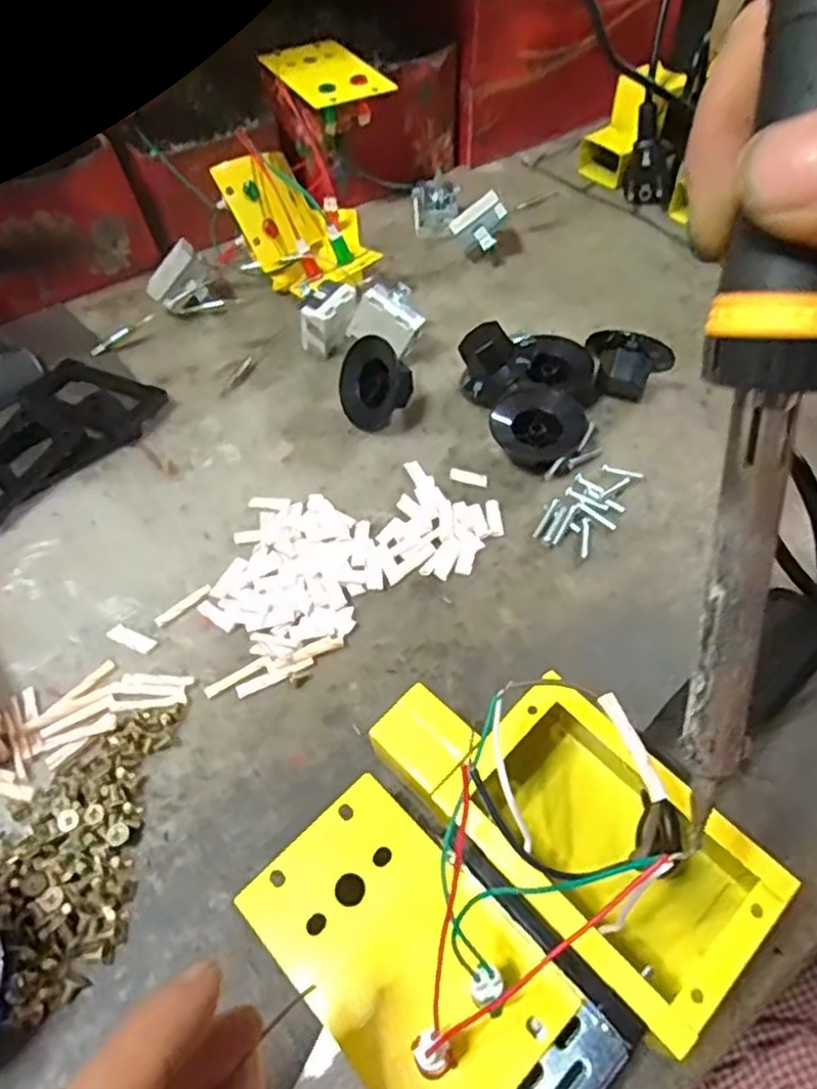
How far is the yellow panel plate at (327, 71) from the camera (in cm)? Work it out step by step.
Edge pixels: (258, 57), (397, 89)
Real size: about 9.5 cm
Apparent size = sqrt((397 - 258)^2 + (89 - 57)^2) = 143 px
Focal length: about 710 px
Depth = focal length * real size / apparent size = 710 * 9.5 / 143 = 47.2 cm
